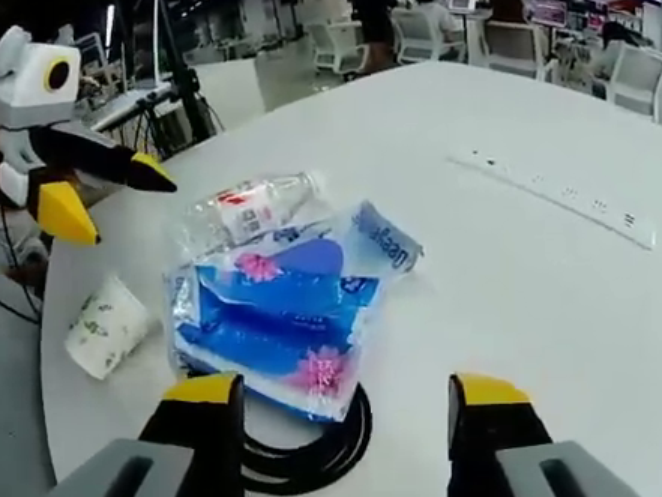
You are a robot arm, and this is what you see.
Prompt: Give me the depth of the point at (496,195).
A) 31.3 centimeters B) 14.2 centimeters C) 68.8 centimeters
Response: A

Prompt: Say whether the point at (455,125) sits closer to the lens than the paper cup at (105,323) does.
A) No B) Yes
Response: A

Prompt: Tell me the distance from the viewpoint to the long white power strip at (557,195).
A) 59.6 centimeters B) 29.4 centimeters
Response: B

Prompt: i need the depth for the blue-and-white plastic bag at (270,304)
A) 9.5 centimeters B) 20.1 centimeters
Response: B

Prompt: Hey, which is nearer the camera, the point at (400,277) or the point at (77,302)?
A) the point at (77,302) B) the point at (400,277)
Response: B

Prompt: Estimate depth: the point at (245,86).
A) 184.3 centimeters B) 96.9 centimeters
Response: A

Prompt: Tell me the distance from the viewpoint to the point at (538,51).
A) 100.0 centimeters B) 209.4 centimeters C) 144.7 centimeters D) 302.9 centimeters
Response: C

